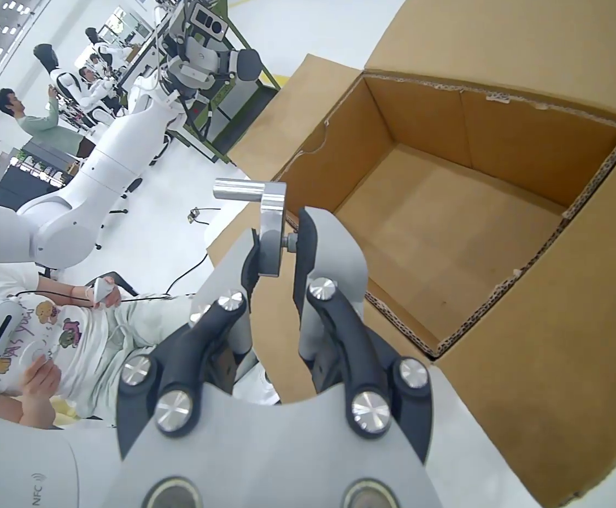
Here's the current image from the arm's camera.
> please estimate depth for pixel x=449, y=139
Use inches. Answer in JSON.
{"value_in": 14}
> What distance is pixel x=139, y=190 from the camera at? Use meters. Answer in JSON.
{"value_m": 2.69}
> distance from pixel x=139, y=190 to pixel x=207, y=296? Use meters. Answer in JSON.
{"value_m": 3.28}
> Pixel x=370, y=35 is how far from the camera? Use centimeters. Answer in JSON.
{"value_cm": 165}
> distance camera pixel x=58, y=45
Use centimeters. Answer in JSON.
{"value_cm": 376}
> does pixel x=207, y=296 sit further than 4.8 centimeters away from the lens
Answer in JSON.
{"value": true}
